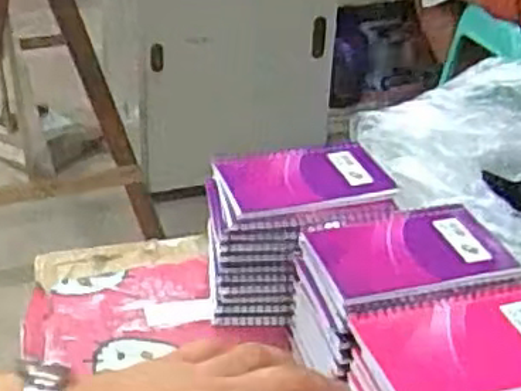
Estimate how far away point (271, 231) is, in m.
0.643
